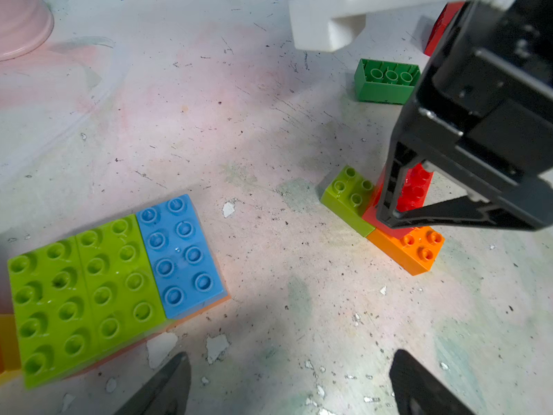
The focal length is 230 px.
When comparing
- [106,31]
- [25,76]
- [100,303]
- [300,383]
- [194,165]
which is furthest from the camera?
[106,31]

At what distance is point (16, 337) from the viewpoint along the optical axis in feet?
0.469

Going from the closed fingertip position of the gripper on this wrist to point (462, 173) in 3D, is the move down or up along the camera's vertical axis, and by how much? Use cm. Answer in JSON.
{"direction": "up", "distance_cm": 6.7}

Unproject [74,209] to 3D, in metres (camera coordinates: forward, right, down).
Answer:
(0.185, -0.151, 0.002)

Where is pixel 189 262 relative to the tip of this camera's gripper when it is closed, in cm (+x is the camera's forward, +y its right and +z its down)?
(4.0, -5.4, -2.7)

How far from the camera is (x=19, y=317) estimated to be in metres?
0.120

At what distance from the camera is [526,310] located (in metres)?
0.172

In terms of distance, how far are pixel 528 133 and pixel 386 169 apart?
0.050 m

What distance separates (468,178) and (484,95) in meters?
0.027

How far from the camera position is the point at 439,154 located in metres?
0.079

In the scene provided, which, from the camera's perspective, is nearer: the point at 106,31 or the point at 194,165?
the point at 194,165

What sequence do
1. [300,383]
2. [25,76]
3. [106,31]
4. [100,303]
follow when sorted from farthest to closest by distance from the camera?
[106,31] > [25,76] > [300,383] > [100,303]

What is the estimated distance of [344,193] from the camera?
17.9 cm

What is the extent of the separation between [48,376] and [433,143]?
0.189 metres

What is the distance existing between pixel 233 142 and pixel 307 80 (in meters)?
0.107

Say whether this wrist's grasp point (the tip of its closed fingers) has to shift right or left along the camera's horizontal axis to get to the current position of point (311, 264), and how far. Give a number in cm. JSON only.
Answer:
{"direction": "right", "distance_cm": 2.1}

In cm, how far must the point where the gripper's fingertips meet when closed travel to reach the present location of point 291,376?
7.4

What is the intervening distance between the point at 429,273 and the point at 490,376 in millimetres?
76

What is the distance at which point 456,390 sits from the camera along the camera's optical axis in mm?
147

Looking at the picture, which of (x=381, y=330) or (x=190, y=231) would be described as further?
(x=381, y=330)

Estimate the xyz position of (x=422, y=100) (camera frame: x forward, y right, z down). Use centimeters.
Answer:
(7.6, 4.9, -3.3)

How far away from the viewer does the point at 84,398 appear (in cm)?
13.9

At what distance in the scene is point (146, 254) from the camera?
0.446ft

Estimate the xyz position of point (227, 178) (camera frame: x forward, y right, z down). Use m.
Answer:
(0.201, -0.041, -0.022)

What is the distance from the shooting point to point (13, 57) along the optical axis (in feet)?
0.778

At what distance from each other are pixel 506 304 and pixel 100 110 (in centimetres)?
37.7

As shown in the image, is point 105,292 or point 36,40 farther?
point 36,40
